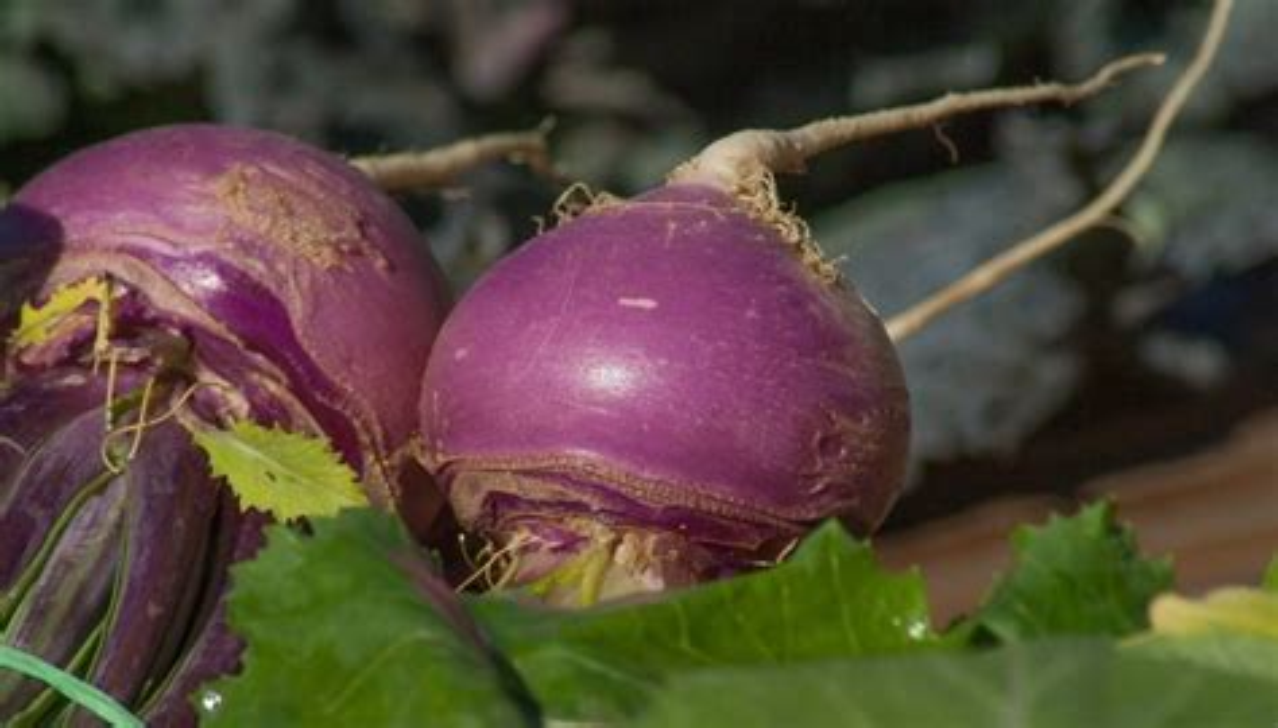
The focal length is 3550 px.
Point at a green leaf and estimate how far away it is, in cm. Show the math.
Pixel: (1074, 581)
Edges: (974, 616), (1166, 562)
Apparent size = sqrt((1166 - 974)**2 + (616 - 562)**2) = 199 px
Actual size ~ 3.6 cm
Distance from the camera = focal length * actual size / apparent size = 3550 * 3.6 / 199 = 64.2 cm
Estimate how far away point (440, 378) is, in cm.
81.0
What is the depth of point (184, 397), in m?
0.797
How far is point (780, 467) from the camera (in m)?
0.783
